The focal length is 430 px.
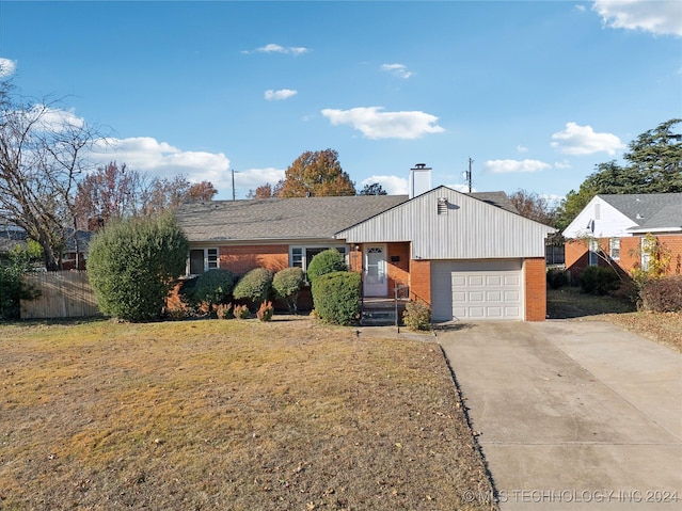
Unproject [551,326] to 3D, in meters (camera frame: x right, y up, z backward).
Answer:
(6.76, -2.30, -13.89)

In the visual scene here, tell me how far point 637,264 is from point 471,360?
1380 centimetres

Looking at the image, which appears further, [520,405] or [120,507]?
[520,405]

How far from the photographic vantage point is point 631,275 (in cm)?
1897

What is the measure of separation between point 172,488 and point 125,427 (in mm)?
2052

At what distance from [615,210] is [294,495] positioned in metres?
25.2

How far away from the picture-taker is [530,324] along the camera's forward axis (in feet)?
46.7

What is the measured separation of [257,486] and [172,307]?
1328cm

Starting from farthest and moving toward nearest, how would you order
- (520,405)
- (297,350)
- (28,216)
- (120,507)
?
(28,216) → (297,350) → (520,405) → (120,507)

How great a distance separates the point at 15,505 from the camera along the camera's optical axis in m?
4.41

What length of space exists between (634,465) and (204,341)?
998 cm

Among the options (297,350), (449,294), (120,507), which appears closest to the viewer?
(120,507)

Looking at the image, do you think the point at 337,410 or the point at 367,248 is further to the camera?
the point at 367,248

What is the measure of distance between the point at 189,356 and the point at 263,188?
145ft

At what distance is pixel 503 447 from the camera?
18.9 ft

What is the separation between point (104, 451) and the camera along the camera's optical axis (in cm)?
550

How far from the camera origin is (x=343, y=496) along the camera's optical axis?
14.7 ft

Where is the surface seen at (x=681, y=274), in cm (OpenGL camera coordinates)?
(1264, -71, -1605)

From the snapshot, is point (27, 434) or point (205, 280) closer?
point (27, 434)

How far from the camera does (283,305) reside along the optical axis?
16716mm

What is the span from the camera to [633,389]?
801cm

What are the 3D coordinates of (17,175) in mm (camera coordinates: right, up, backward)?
(-13299, 3290, -17732)

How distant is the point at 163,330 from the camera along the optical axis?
1377cm
